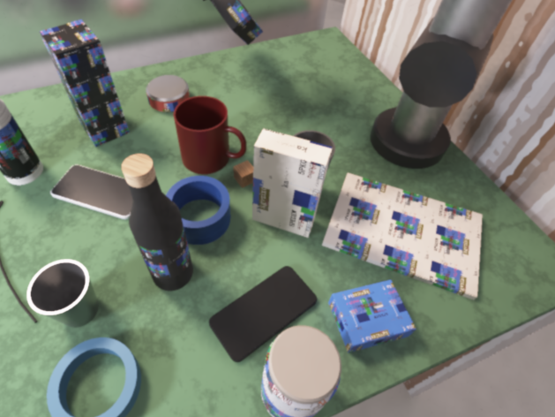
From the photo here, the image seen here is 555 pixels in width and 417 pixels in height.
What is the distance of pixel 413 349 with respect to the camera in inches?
20.18

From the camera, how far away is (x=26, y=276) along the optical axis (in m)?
0.526

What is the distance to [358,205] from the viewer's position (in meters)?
0.631

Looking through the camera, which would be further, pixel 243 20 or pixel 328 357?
pixel 243 20

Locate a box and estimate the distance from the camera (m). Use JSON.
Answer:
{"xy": [288, 180], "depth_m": 0.508}

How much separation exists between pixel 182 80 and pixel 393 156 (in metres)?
0.440

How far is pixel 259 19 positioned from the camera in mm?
954

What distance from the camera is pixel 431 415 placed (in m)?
1.252

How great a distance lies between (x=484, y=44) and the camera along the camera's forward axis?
21.53 inches

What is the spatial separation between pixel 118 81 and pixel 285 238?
0.523m

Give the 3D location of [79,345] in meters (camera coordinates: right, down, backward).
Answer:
(-0.243, 0.168, -0.456)

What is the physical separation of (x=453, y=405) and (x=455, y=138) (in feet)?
3.079

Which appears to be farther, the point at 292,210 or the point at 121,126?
the point at 121,126

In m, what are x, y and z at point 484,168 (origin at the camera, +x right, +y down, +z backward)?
(0.383, -0.075, -0.731)

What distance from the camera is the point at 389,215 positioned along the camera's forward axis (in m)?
0.624

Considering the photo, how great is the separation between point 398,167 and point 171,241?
44.5 cm

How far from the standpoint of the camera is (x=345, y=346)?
507 mm

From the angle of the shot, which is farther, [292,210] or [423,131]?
[423,131]
